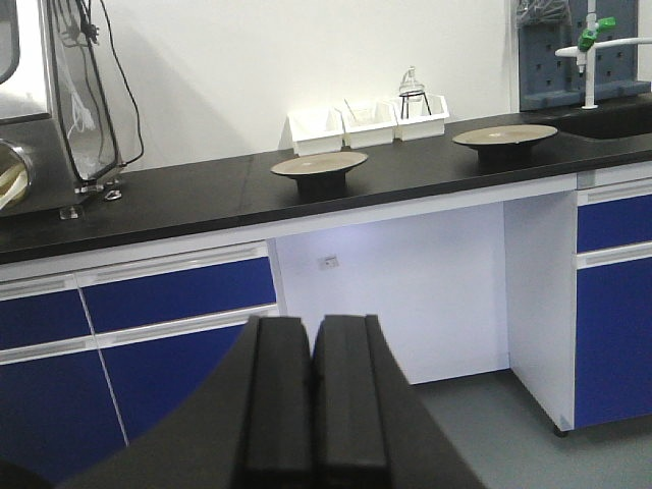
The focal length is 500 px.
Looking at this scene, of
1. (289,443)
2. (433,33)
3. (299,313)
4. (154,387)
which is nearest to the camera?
(289,443)

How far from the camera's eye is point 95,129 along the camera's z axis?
4.661ft

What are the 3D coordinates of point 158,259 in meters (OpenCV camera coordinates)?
(-0.317, 0.073, 1.028)

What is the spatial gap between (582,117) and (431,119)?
0.466 meters

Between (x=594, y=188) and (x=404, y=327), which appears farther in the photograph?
(x=404, y=327)

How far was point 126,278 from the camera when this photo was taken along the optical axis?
103.4 cm

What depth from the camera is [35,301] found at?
1035 mm

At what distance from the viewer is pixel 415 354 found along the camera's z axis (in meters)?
1.556

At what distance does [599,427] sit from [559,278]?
1.553 feet

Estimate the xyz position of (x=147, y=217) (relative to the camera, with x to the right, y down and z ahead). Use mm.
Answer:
(-356, -13, 1078)

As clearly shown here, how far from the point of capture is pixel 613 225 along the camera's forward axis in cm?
109.1

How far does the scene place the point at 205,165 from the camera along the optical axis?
5.265ft

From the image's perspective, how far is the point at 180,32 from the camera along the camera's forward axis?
1583 mm

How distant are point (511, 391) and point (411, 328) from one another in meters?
0.353

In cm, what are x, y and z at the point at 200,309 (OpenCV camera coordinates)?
(-24.0, 18.1, 106.6)

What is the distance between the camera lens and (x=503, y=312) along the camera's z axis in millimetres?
1538

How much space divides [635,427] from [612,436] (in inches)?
2.79

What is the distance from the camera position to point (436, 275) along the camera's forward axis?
1.487 meters

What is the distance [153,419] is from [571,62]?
162.7 centimetres

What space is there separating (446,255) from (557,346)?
1.216 ft

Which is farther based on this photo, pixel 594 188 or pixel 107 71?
pixel 107 71

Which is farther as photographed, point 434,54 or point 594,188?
point 434,54

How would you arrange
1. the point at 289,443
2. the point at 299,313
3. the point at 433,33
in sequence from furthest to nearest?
1. the point at 433,33
2. the point at 299,313
3. the point at 289,443
